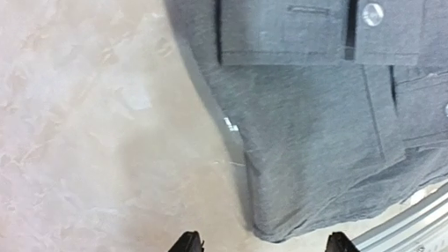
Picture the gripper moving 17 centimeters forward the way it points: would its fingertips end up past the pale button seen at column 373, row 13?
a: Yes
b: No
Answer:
a: Yes
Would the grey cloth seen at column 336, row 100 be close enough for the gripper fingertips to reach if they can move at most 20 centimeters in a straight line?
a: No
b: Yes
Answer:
b: Yes
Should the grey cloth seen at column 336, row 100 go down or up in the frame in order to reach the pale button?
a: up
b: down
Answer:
a: up
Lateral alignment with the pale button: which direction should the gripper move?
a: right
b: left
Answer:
a: right
